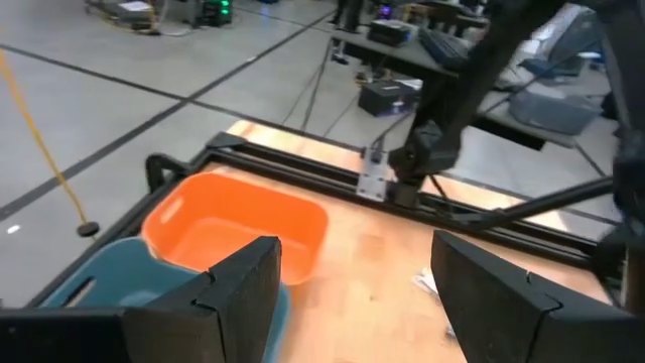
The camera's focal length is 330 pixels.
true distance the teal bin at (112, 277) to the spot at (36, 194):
1.628 metres
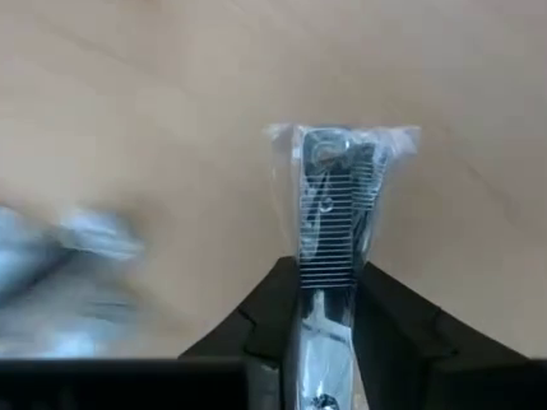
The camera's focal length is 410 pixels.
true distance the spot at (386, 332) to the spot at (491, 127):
0.060 metres
